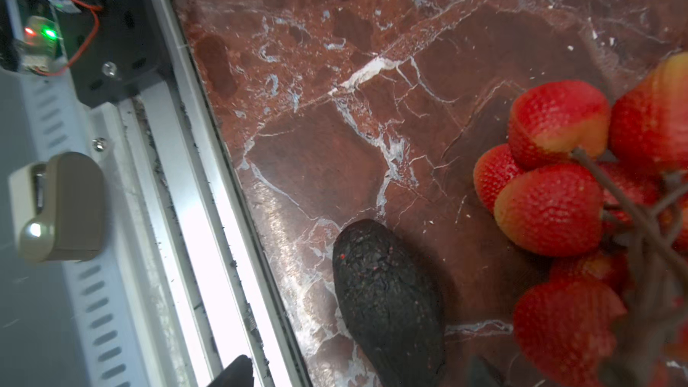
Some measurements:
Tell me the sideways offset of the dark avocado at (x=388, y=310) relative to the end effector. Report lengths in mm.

16 mm to the right

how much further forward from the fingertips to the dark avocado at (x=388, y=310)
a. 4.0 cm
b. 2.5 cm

b

